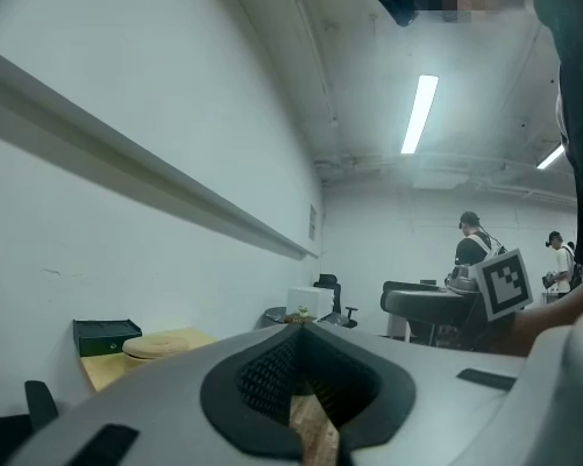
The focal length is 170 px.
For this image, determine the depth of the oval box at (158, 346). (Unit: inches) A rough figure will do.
15
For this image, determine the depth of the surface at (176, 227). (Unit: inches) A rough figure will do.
32
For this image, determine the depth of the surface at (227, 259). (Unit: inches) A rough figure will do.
47
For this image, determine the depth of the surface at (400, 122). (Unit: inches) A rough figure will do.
76
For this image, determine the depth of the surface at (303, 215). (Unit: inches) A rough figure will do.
90
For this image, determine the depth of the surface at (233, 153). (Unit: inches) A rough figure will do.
39
